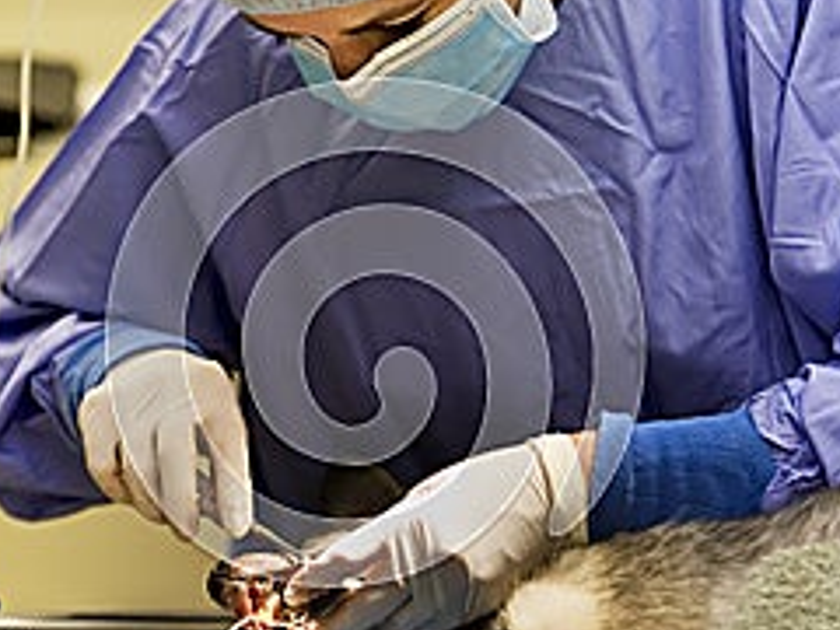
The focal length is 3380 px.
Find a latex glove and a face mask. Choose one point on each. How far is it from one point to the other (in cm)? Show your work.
Latex glove: at (449, 544), depth ≈ 178.5 cm
Face mask: at (439, 61), depth ≈ 185.1 cm
Offset across the image ≈ 26.0 cm
Depth offset = 185.1 − 178.5 = 6.6 cm
Straight-line distance = √(offset across the image² + depth offset²) = √(26.0² + 6.6²) = 26.8 cm
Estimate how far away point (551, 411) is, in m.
1.935
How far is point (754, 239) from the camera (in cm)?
191.3
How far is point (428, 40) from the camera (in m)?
1.838
